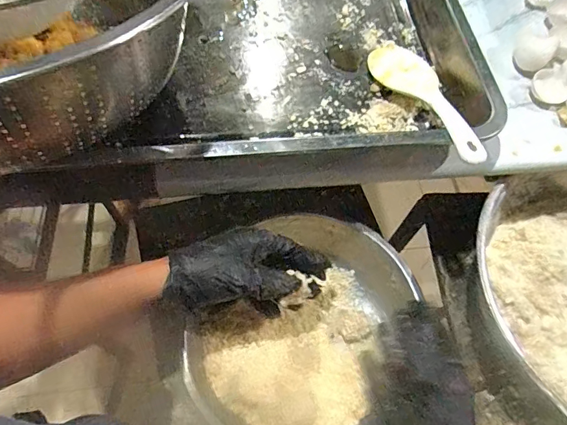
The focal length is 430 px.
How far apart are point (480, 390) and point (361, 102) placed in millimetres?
332

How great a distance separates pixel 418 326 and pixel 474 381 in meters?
0.18

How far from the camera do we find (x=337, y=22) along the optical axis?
0.49 meters

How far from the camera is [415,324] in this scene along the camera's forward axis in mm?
346

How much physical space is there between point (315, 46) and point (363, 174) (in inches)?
6.53

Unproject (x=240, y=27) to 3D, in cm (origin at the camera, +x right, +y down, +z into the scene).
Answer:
(-4.9, -20.7, 47.7)

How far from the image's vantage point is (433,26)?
476 mm

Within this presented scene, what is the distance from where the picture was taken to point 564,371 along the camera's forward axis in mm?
406

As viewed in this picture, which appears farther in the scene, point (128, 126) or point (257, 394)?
point (257, 394)

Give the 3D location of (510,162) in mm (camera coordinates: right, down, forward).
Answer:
(222, -49, 416)

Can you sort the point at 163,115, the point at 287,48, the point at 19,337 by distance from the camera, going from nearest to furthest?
the point at 19,337 < the point at 163,115 < the point at 287,48

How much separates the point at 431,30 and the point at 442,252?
263 mm

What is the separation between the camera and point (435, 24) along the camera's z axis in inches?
18.72

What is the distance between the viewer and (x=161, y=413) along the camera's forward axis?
0.43 m

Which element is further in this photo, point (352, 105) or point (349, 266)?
point (349, 266)

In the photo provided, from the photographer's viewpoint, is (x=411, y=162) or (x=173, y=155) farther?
(x=411, y=162)

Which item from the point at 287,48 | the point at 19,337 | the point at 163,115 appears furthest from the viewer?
the point at 287,48

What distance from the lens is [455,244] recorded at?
524 mm

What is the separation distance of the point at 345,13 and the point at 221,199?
0.27 metres

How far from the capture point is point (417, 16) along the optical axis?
49.7cm

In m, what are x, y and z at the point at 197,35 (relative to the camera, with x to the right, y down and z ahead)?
(-0.094, -0.193, 0.464)

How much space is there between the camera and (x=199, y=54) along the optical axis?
17.80 inches
